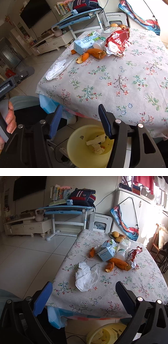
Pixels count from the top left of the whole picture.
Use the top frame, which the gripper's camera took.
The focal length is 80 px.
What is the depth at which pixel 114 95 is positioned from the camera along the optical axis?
6.14 inches

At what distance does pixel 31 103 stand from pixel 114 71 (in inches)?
24.49

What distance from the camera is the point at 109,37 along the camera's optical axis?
0.670ft

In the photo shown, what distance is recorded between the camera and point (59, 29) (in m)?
1.25

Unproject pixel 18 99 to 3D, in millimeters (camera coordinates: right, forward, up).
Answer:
(-502, 452, -120)

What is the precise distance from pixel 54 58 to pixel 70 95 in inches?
56.83

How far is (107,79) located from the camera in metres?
0.19

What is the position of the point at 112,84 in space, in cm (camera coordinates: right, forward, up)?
(6.7, 17.6, -0.1)

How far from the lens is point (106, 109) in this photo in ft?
0.48

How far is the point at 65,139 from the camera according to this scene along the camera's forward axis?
515 millimetres

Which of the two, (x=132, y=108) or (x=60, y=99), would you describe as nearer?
(x=132, y=108)

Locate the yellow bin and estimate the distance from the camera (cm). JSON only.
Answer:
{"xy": [75, 146], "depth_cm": 30.3}

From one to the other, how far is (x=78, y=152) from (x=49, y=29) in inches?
77.71

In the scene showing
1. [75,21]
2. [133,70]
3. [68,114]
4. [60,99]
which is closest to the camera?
[133,70]

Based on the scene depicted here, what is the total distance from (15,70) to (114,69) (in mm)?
4807

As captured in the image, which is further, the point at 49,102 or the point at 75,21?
the point at 75,21

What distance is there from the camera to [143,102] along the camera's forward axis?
4.72 inches

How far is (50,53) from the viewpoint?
5.770 ft
